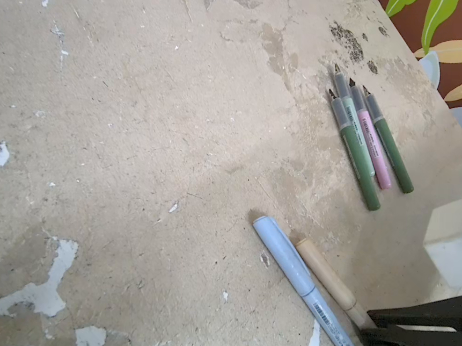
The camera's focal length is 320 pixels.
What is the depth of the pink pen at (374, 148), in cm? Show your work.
Real span ≈ 11.7 cm
Opposite edges: (354, 82), (387, 188)
Span in the image = √((387 − 354)² + (188 − 82)²) = 111 px
Depth = focal length × real span / span in the image = 320 × 11.7 / 111 = 33.7 cm
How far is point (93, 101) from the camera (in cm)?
19.3
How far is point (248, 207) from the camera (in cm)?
22.5
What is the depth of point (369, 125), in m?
0.329
